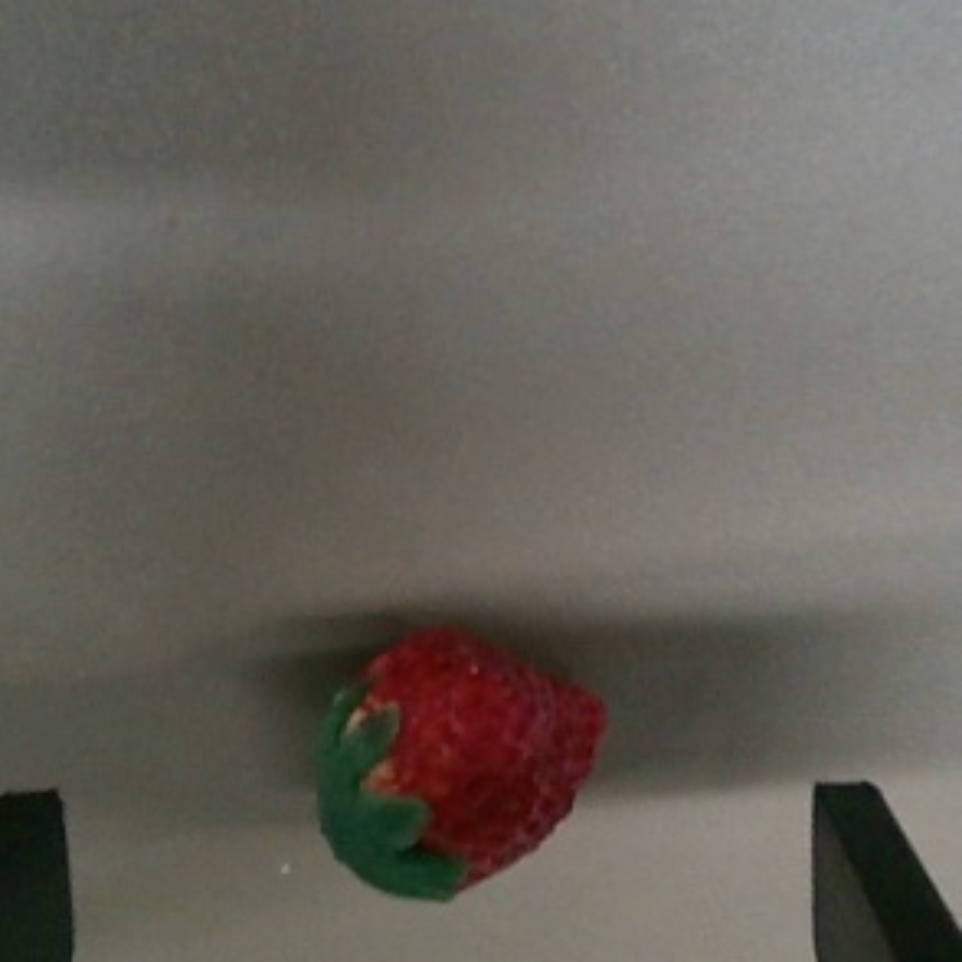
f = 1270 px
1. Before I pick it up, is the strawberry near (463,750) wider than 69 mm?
No
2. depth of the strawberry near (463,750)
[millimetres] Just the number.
148
